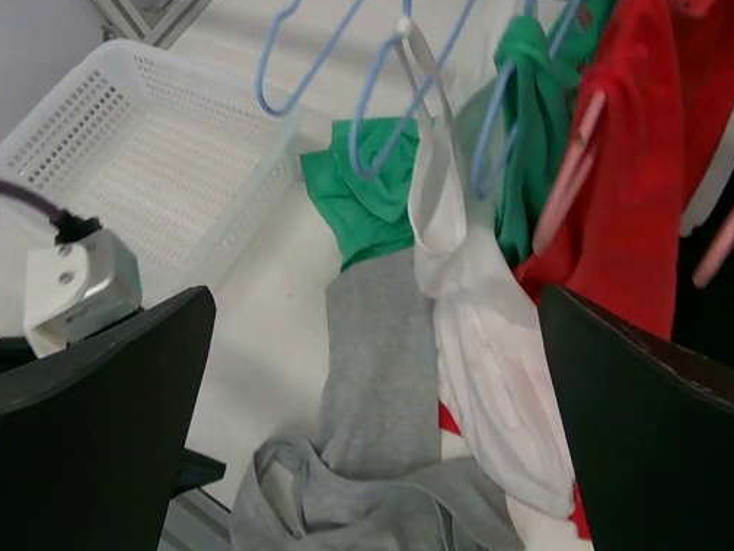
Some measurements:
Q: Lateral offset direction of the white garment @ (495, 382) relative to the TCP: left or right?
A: right
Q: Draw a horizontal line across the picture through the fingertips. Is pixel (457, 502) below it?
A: yes
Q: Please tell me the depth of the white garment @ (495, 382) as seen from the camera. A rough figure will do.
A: 449 mm
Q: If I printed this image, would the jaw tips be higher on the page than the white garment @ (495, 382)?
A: yes
